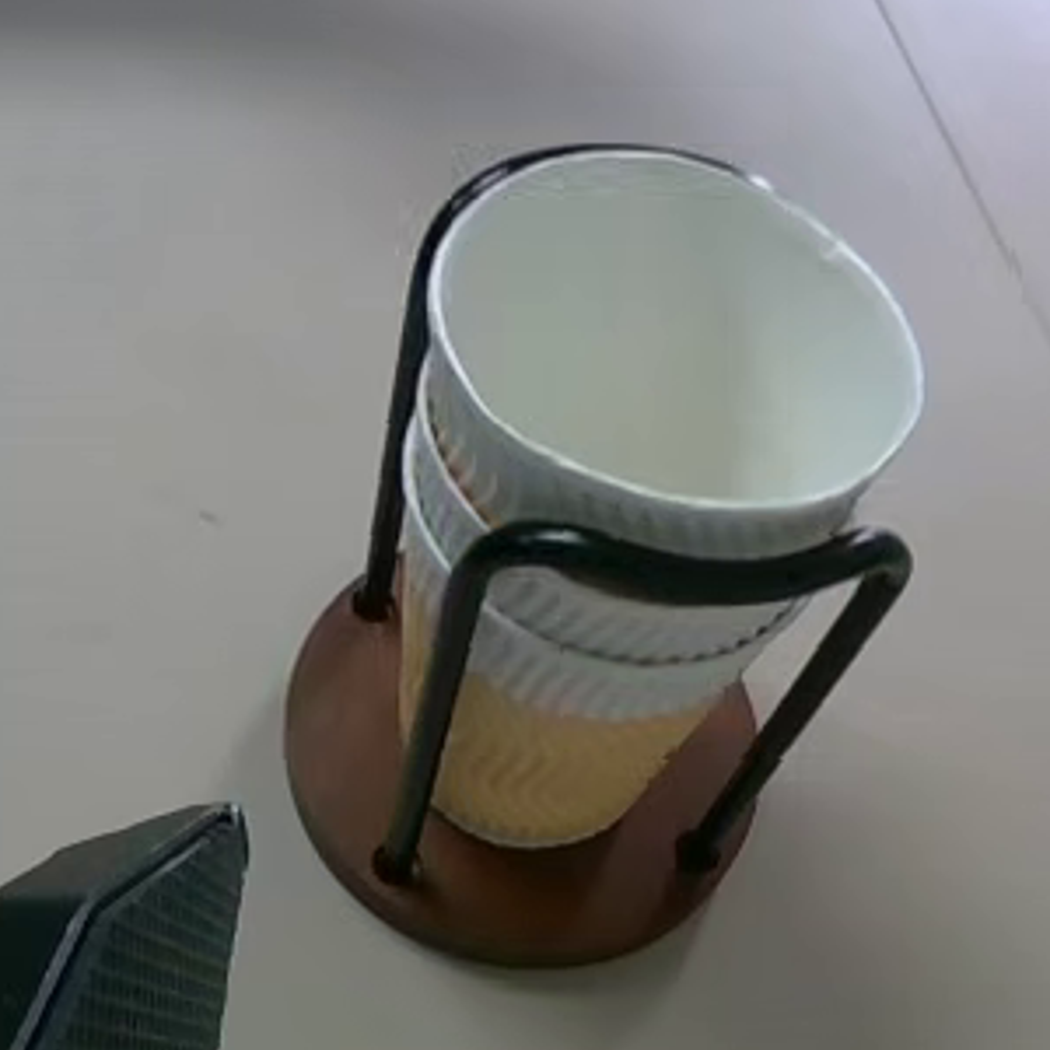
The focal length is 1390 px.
Is the paper cup at pixel 677,369 more than 50 millimetres wide, edge to edge?
A: Yes B: No
A
How far is the paper cup at pixel 677,369 to the holder at pixel 575,904?
A: 166 millimetres B: 108 millimetres
B
Work out how far the paper cup at pixel 677,369 is from the camera's viewpoint.
A: 170 millimetres B: 347 millimetres C: 495 millimetres D: 243 millimetres
D
